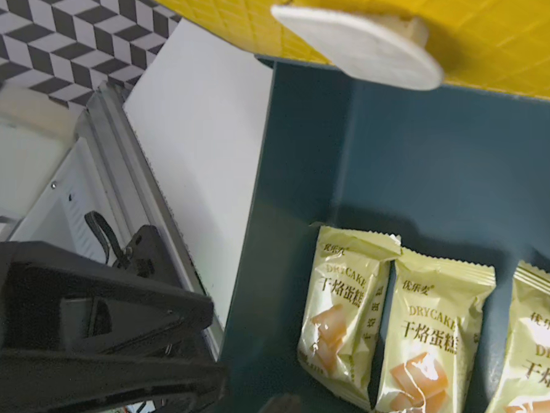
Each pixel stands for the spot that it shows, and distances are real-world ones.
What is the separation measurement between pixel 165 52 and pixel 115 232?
0.627 ft

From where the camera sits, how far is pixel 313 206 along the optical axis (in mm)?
243

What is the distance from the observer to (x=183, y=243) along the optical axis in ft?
1.436

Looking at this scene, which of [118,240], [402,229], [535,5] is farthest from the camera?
[118,240]

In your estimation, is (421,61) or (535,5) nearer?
(535,5)

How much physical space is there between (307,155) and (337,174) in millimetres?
25

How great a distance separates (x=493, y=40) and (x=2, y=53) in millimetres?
616

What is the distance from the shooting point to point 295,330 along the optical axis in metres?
0.250

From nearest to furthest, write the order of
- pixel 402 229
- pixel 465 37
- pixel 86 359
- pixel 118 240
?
1. pixel 465 37
2. pixel 86 359
3. pixel 402 229
4. pixel 118 240

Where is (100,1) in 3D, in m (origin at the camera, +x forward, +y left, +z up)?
(0.548, 0.204, 0.234)

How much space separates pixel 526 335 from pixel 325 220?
12.3 centimetres

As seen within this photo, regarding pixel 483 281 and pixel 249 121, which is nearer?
pixel 483 281

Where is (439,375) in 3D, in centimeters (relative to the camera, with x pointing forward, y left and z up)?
(19.0, -7.8, -7.4)

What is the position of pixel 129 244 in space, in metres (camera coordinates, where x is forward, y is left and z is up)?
(0.466, 0.136, -0.032)

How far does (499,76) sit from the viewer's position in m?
0.099

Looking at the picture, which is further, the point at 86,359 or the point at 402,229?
the point at 402,229

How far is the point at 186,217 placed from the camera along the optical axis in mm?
435

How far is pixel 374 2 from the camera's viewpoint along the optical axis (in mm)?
82

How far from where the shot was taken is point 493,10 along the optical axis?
2.69 inches

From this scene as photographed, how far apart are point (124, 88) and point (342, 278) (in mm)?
497

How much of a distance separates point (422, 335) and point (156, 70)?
1.379 ft

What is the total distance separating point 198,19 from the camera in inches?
6.11

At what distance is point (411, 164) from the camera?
8.47 inches
